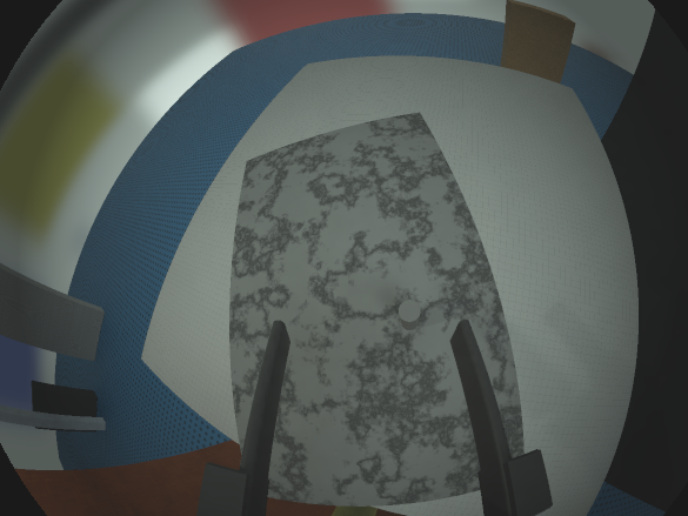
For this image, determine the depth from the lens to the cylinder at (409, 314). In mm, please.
about 187 millimeters
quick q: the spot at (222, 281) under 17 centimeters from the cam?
no
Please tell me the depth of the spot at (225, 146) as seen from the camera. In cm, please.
about 165.8 centimeters
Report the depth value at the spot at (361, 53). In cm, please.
about 183.6 centimeters
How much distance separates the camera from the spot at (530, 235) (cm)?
about 24.3 centimeters
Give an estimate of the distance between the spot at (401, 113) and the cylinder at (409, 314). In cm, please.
about 36.4 centimeters
